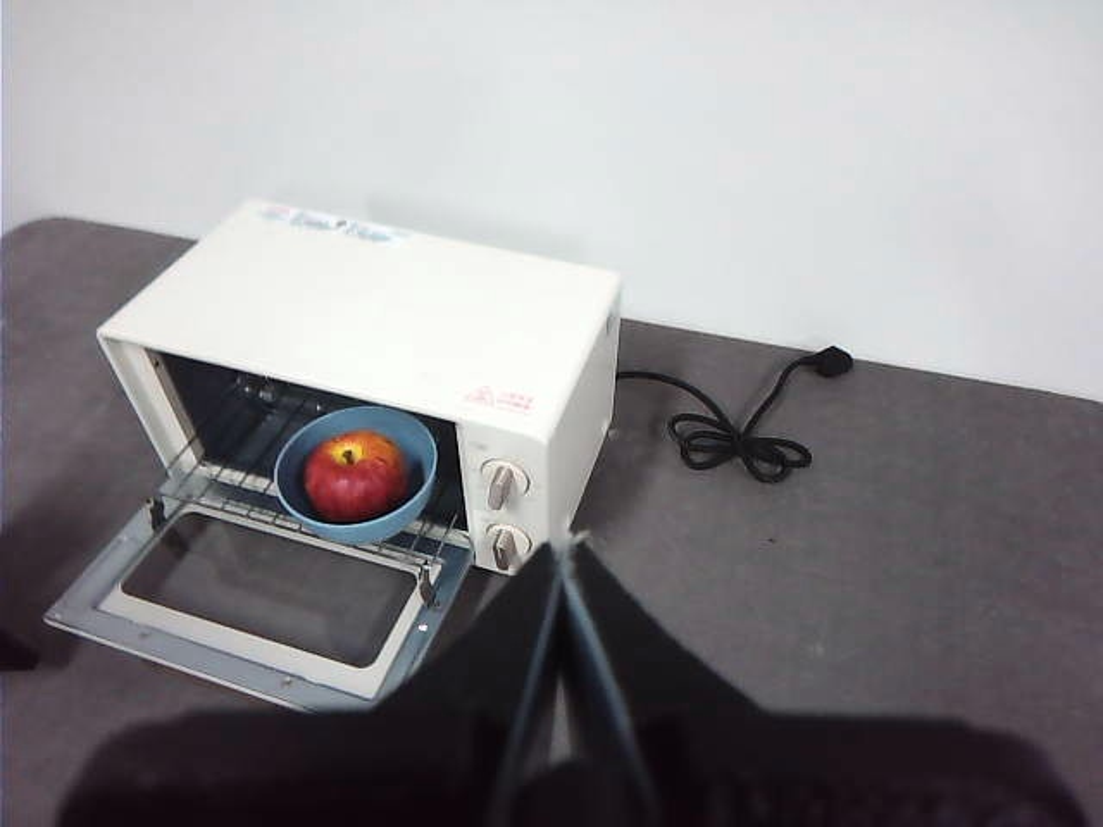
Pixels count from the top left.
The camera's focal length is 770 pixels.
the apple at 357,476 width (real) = 3 inches
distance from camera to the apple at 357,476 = 22 inches
